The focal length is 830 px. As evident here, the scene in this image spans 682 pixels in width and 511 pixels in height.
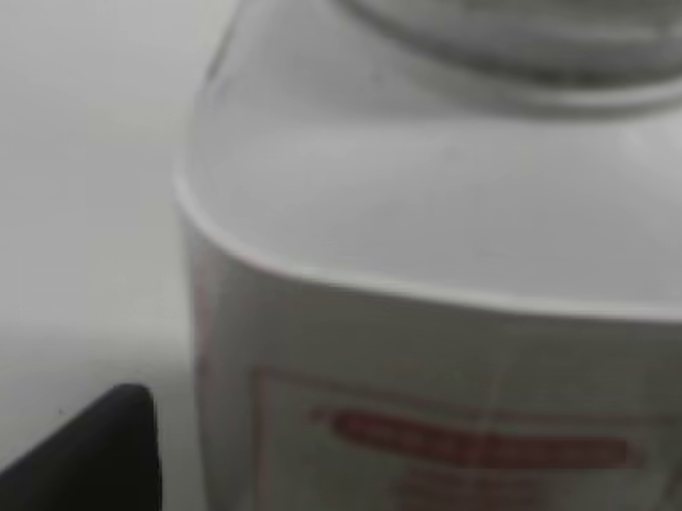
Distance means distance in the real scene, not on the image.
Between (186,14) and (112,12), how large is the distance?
20 mm

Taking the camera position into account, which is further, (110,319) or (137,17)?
(137,17)

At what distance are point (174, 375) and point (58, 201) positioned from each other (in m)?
0.054

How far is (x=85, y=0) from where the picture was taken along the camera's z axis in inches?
9.57

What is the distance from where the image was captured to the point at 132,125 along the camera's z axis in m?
0.212

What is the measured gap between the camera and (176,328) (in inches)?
6.85

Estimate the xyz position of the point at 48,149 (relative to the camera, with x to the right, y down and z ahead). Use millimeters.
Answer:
(-69, -26, 203)

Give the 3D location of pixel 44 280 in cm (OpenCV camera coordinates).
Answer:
(-6.1, 0.5, 17.9)

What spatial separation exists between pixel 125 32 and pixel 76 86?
2.6 cm

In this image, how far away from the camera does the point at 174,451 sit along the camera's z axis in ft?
0.516

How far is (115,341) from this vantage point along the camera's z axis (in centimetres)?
17.1

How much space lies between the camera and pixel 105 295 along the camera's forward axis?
178 millimetres

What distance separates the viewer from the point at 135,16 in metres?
0.241

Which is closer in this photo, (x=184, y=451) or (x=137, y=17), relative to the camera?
(x=184, y=451)

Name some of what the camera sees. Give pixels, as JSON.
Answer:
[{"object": "yili changqing bottle", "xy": [514, 329]}]

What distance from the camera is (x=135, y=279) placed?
18.1cm

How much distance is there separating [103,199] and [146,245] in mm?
17
